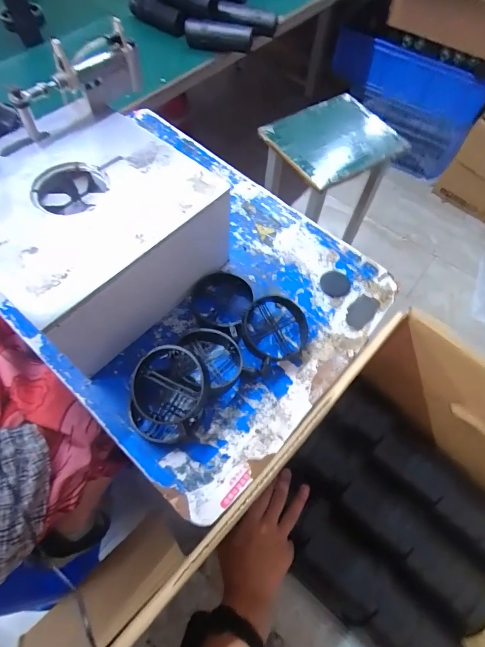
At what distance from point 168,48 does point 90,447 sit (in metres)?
1.047

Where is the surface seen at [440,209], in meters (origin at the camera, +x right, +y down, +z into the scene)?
(0.977, -0.561, 1.747)

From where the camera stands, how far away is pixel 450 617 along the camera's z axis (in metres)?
0.513

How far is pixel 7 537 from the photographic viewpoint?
444mm

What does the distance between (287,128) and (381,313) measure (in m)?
0.607

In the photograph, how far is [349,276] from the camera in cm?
61.3

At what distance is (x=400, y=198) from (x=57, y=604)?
77.32 inches

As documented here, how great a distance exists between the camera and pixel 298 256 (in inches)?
24.83

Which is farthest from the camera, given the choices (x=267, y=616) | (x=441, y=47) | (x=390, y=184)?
(x=390, y=184)

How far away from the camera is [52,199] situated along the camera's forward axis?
48.3cm

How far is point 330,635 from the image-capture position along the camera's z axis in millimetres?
543

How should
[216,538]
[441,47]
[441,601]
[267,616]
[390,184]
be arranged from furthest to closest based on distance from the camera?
[390,184], [441,47], [267,616], [441,601], [216,538]

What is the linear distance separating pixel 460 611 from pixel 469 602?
22 millimetres

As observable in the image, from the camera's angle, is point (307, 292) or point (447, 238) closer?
point (307, 292)

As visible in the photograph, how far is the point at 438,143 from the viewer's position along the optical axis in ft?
5.536

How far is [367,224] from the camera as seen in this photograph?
1.698 m

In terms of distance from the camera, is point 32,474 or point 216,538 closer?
point 216,538

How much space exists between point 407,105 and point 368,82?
8.44 inches

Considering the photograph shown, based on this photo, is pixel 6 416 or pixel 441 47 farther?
pixel 441 47

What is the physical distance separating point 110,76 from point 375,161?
64.0 cm

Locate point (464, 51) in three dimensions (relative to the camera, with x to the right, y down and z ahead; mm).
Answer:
(881, -1081, 1407)

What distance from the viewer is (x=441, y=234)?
66.01 inches

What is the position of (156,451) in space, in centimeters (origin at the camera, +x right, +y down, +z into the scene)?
(-11.4, 16.9, 46.9)
